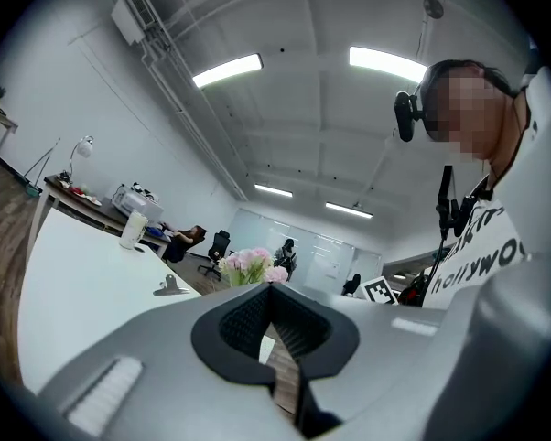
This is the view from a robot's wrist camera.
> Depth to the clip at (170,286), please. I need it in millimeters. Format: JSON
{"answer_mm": 418}
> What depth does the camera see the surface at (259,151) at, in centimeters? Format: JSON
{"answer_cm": 390.9}
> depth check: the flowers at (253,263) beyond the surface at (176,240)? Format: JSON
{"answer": false}
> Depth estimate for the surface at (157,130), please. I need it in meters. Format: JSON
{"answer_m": 2.012}
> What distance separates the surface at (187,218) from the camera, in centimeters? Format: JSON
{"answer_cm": 348.6}
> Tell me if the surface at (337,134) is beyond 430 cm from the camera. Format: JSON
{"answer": false}
